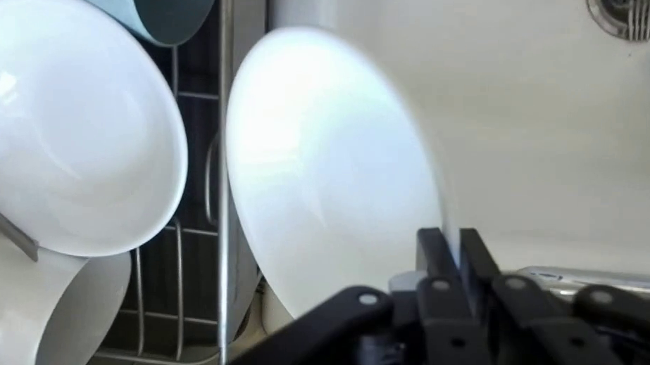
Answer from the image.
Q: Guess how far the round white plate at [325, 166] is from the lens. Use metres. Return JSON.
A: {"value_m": 0.205}
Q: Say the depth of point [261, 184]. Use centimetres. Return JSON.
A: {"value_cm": 22.0}
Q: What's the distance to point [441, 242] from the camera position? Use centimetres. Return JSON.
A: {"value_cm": 15.2}
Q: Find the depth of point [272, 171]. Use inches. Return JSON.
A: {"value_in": 8.5}
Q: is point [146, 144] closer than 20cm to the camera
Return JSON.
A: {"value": false}
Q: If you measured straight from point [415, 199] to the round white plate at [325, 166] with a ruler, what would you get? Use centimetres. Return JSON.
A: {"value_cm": 4.4}
